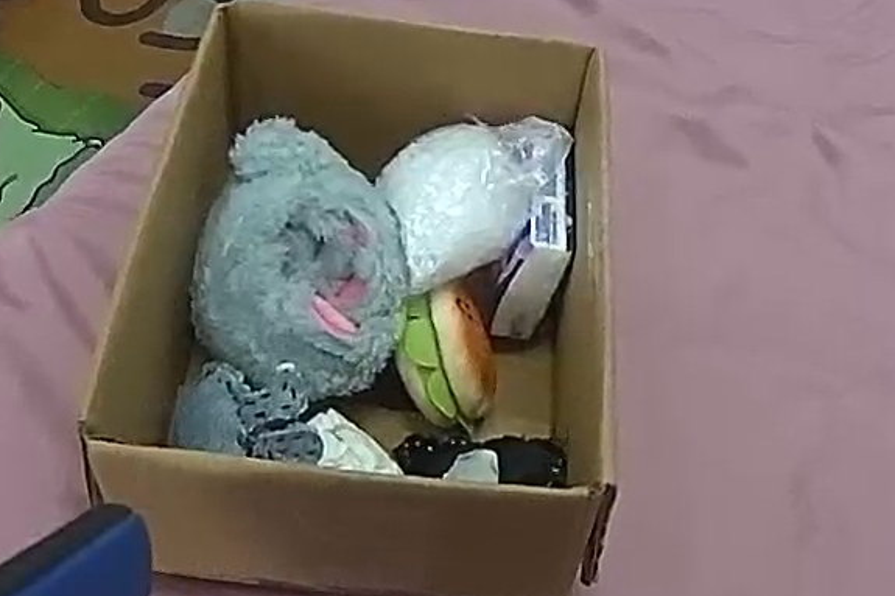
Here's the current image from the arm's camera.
Q1. Measuring each object's horizontal distance from the right edge of the image, which is farther, the grey plush toy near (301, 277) or the burger-shaped plush? Return JSON.
A1. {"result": "the grey plush toy"}

Q2. Trimming one side off the image so that the grey plush toy stays in, which side goes, the left or right? Return JSON.
A2. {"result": "right"}

